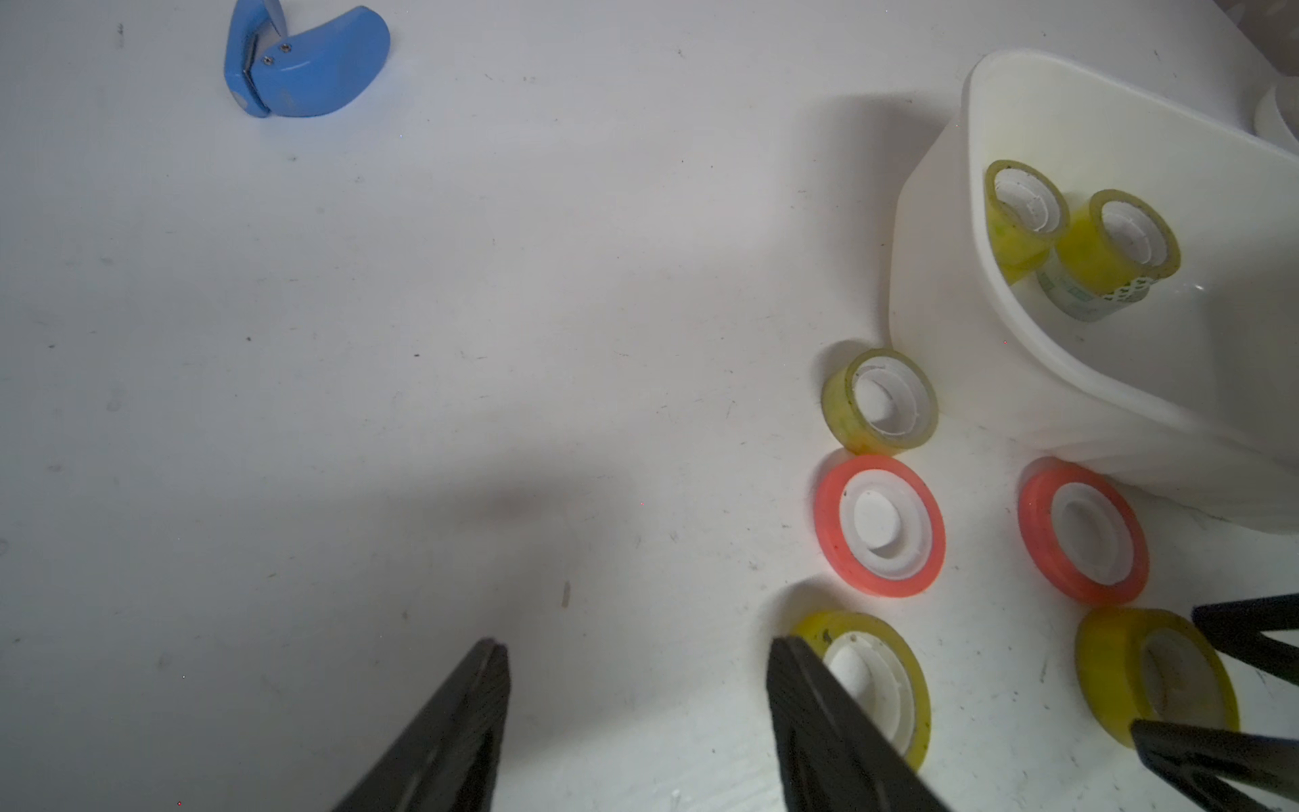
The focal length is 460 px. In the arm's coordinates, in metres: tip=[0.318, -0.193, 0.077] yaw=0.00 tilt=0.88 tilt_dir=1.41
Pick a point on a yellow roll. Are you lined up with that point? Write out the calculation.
Yellow roll: pixel (871, 683)
Where the gripper would land, going straight down: (606, 633)
Error right in the picture ≈ 0.094 m
Error up in the picture ≈ -0.016 m
Picture right, in the arm's axes = (cos(yaw), sin(yaw)) = (cos(0.00), sin(0.00)) = (1.000, 0.000)
Picture up, in the arm's axes = (-sin(yaw), cos(yaw)) = (0.000, 1.000)
Move = error right · picture right + error up · picture up = 0.094 · (1.000, 0.000) + (-0.016) · (0.000, 1.000) = (0.094, -0.016) m
Target = tip + move = (0.318, -0.193) + (0.094, -0.016) = (0.412, -0.209) m
Distance to move = √(0.094² + (-0.016)²) = 0.095 m
Lined up (within 0.02 m)? 0.095 ≥ 0.02, so no
